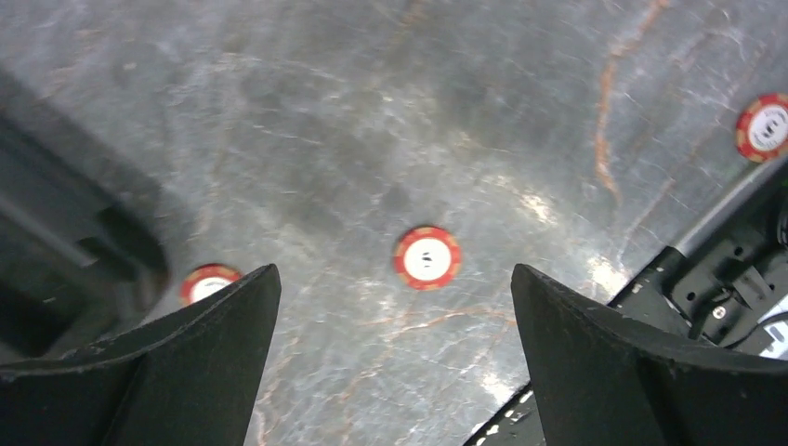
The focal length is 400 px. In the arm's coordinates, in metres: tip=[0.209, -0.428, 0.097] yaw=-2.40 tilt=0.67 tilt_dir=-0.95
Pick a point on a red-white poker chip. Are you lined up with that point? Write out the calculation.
Red-white poker chip: pixel (427, 255)
Where the gripper would land if lowered vertically: (382, 224)
Gap right in the image ≈ 0.026 m
Gap up in the image ≈ -0.020 m
Image right, in the arm's axes = (cos(yaw), sin(yaw)) = (cos(-2.40), sin(-2.40)) = (-0.737, -0.675)
Image up, in the arm's axes = (-sin(yaw), cos(yaw)) = (0.675, -0.737)
Move = gap right * image right + gap up * image up = 0.026 * (-0.737, -0.675) + (-0.020) * (0.675, -0.737) = (-0.033, -0.003) m
Goal = tip + move = (0.209, -0.428) + (-0.033, -0.003) = (0.176, -0.431) m
Distance to move = sqrt((-0.033)^2 + (-0.003)^2) = 0.033 m
Lined up (within 0.02 m)? 0.033 >= 0.02, so no
